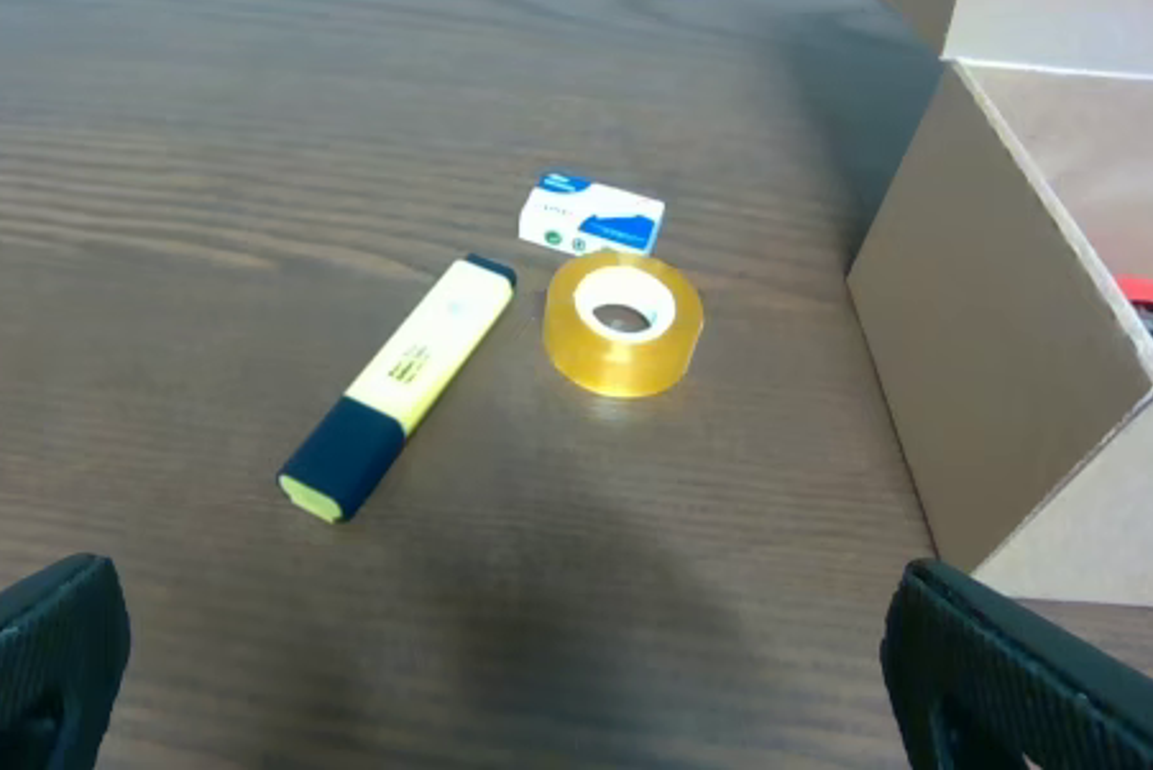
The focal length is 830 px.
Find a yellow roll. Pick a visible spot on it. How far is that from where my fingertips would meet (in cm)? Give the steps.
Where the fingertips would meet: at (491, 603), depth ≈ 9.5 cm
Yellow roll: at (627, 364), depth ≈ 28.2 cm
Forward = object depth − fingertip depth = 28.2 − 9.5 = 18.7 cm
Right of the fingertips ≈ 4.4 cm
Down from the fingertips ≈ -1.5 cm
Distance = √(forward² + right² + down²) = √(18.7² + 4.4² + (-1.5)²) = 19.3 cm
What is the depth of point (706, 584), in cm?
24.2
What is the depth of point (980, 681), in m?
0.078
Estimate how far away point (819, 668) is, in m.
0.227
